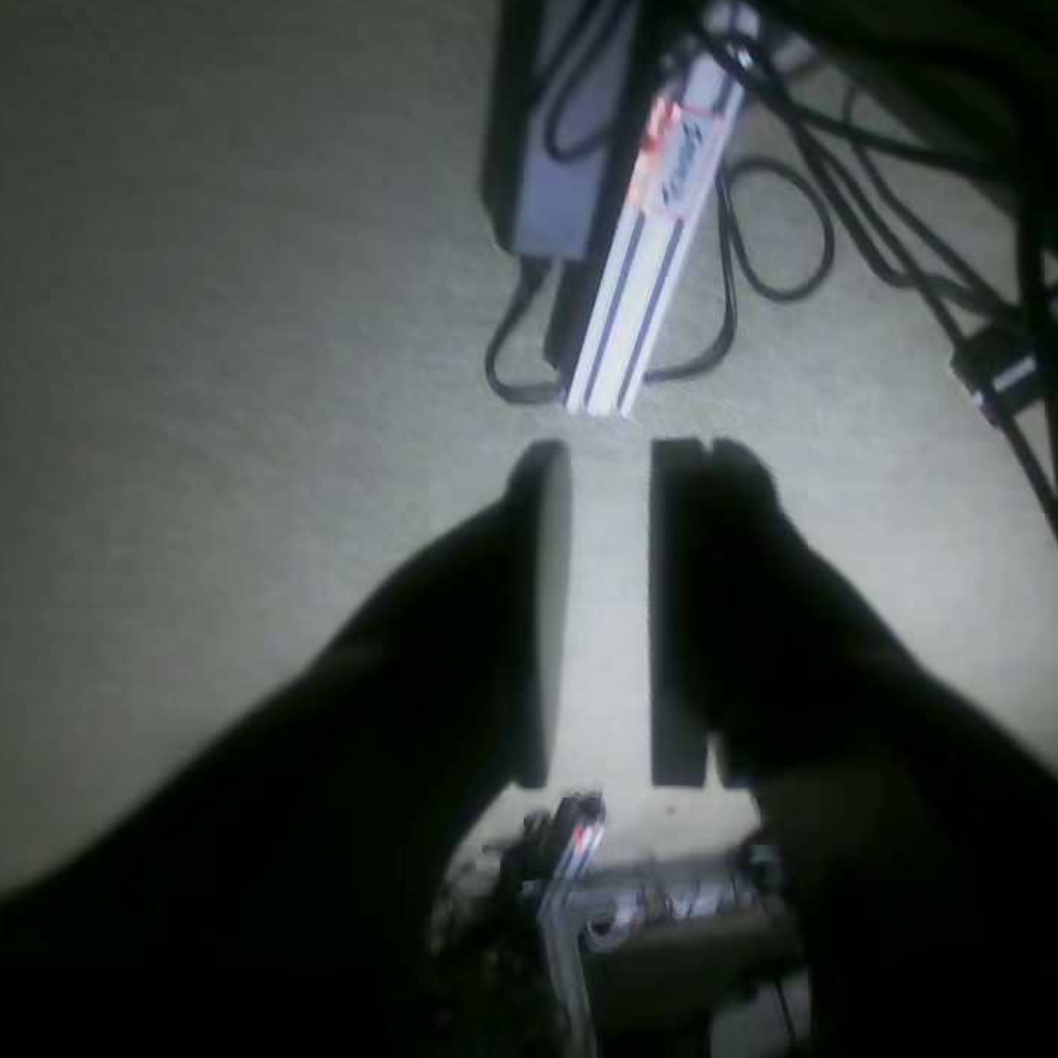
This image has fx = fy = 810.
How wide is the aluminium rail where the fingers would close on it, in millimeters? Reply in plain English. The aluminium rail is approximately 54 mm in width.
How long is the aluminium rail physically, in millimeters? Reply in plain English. Measured end to end, the aluminium rail is approximately 275 mm.
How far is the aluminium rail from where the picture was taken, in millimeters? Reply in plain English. Measured from the camera, the aluminium rail is 575 mm away.
